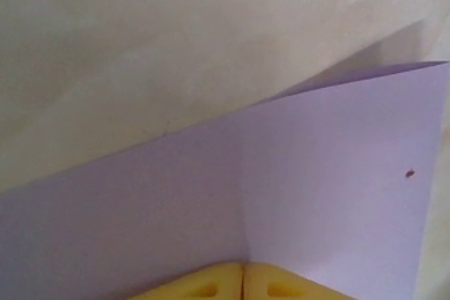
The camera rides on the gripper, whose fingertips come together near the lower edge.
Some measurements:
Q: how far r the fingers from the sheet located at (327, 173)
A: About 25 millimeters.
